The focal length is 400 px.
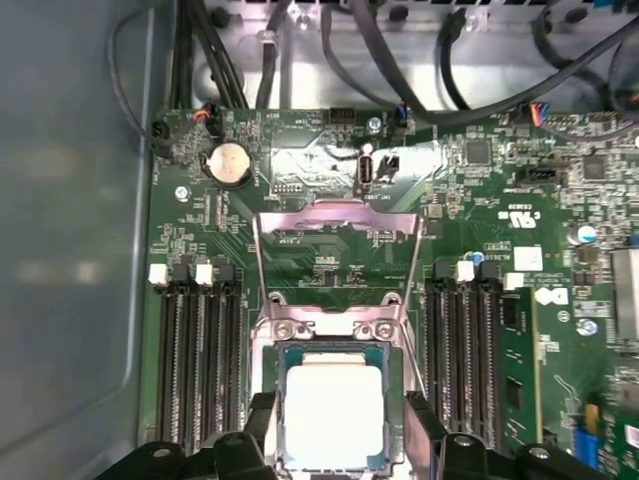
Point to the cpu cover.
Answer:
(334, 212)

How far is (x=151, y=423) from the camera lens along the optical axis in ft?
0.594

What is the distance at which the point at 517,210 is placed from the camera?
0.194m

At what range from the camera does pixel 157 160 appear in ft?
0.646

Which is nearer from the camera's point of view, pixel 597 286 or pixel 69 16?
pixel 69 16

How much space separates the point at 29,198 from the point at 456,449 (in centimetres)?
14.0

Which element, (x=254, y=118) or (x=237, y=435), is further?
(x=254, y=118)

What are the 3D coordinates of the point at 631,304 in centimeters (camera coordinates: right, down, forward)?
(14.4, 2.8, 18.0)

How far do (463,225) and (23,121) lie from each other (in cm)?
17.8

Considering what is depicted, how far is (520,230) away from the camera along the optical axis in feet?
0.631

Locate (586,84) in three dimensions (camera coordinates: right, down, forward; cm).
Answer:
(14.5, -8.6, 21.1)

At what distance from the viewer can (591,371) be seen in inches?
7.26

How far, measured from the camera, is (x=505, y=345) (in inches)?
6.87

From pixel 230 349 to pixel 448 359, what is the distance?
101 millimetres

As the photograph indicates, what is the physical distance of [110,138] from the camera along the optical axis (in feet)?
0.535

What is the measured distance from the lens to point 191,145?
0.198m

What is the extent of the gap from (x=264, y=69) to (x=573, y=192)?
0.568 feet

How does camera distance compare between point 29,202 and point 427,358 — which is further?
point 427,358
